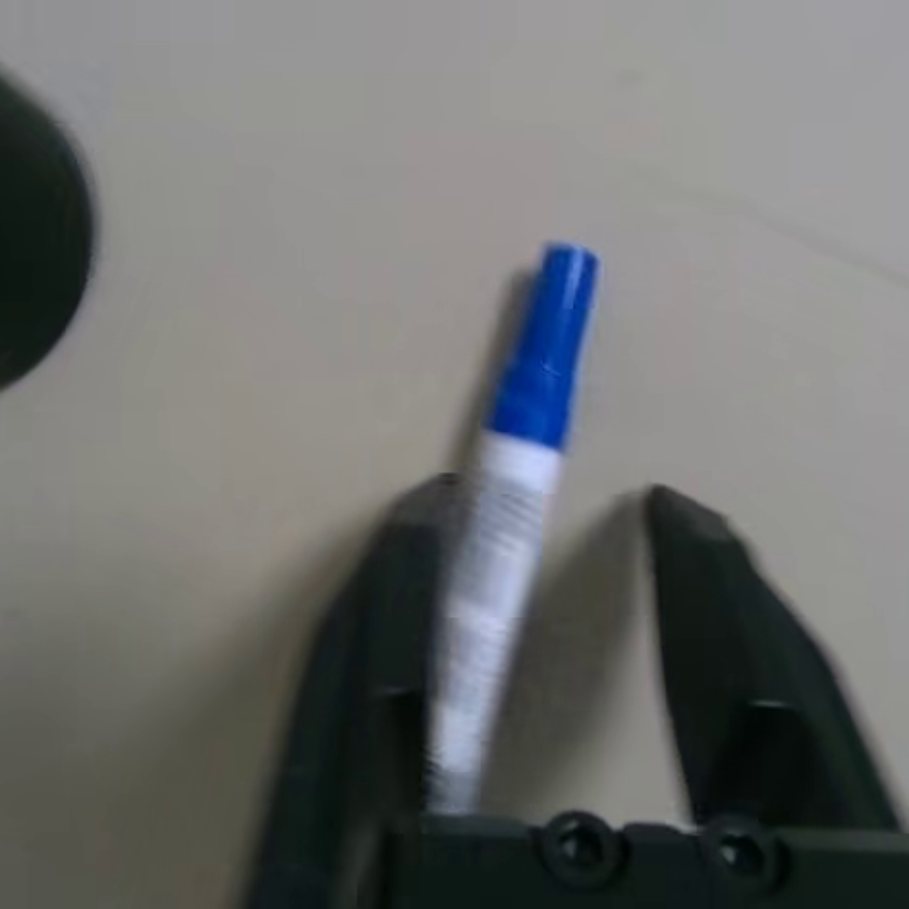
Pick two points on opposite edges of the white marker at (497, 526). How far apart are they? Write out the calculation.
Real span: about 1.5 cm
Edges: (463, 519), (542, 537)
Span in pixels = sqrt((542 - 463)^2 + (537 - 519)^2) = 81 px
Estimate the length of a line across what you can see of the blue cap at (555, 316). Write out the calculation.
Real span: about 3.7 cm
Edges: (525, 439), (573, 246)
Span in pixels = sqrt((573 - 525)^2 + (439 - 246)^2) = 199 px
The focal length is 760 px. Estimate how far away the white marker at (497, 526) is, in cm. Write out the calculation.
Distance = focal length * real span / span in pixels = 760 * 1.5 / 81 = 14.1 cm
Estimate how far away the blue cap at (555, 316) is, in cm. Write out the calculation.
Distance = focal length * real span / span in pixels = 760 * 3.7 / 199 = 14.1 cm
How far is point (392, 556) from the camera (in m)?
0.105
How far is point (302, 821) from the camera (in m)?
0.069
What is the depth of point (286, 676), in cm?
15.4
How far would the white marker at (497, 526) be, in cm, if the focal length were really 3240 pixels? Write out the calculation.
Distance = focal length * real span / span in pixels = 3240 * 1.5 / 81 = 60.0 cm
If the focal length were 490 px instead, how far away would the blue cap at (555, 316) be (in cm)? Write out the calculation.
Distance = focal length * real span / span in pixels = 490 * 3.7 / 199 = 9.1 cm
